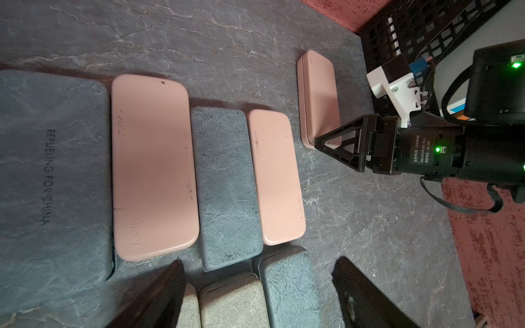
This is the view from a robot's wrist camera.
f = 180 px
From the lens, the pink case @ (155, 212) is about 0.166 m away.
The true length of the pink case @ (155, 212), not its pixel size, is 0.162 m.
